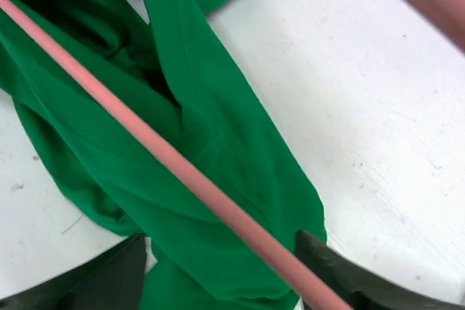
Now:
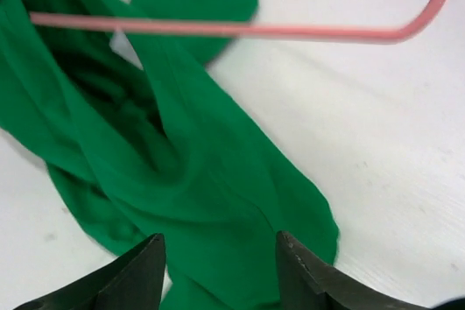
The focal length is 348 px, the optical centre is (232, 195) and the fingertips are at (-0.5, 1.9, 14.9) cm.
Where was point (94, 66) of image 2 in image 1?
[87, 5]
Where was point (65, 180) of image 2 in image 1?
[37, 126]
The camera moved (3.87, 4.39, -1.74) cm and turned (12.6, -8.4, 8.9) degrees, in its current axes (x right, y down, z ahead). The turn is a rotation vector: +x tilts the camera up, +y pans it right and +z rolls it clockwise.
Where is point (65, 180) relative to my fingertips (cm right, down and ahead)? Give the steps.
Same point in image 1: (37, 126)
Lens distortion: small
Corrected for the turn = (37, 126) rotated by (-12.6, 8.4, -8.9) degrees = (99, 230)
Parallax in y = 230 - 180 = 50 px
Pixels from centre = 230 - 195 = 35 px
Depth = (focal length * move down - pixels from centre * move ahead) / parallax = (348 * 4.39 - 35 * (-1.74)) / 50 = (1527.72 - (-60.9)) / 50 = 1588.62 / 50 = 31.8 cm
Right of the camera ~ -15.5 cm
Down from the camera ~ -1.3 cm
From the fingertips = (right, down, depth) - fingertips = (-15.5, -1.3, 31.8) - (-0.5, 1.9, 14.9) = (-15.0, -3.2, 16.9) cm
Between the fingers? no
